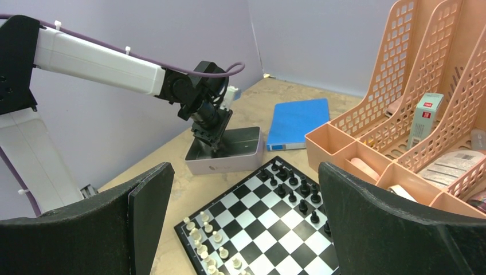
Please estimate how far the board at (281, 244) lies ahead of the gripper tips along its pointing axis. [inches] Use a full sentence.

Measured along the approach axis, the fingertips are short of the board at (281, 244) by 1.8 in.

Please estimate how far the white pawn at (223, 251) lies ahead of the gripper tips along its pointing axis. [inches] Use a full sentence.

Measured along the approach axis, the fingertips are short of the white pawn at (223, 251) by 1.6 in.

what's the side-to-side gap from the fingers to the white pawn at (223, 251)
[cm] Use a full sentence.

Compared with the fingertips, the white pawn at (223, 251) sits off to the side by 4.0 cm to the left.

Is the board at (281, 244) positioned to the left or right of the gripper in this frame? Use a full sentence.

Horizontally, the board at (281, 244) is offset from the gripper to the right.

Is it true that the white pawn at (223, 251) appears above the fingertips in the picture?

No.

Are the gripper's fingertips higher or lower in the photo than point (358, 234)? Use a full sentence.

In the photo, the gripper's fingertips appear higher than point (358, 234).

